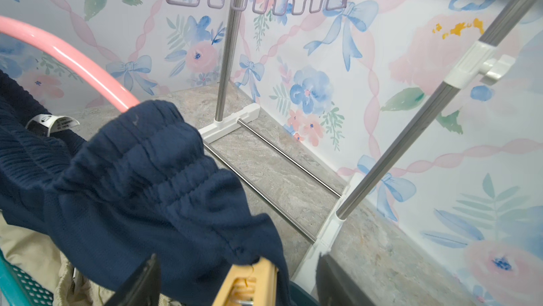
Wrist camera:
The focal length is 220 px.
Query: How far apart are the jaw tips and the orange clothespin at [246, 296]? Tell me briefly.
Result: The orange clothespin at [246, 296] sits 20 mm from the gripper's fingertips.
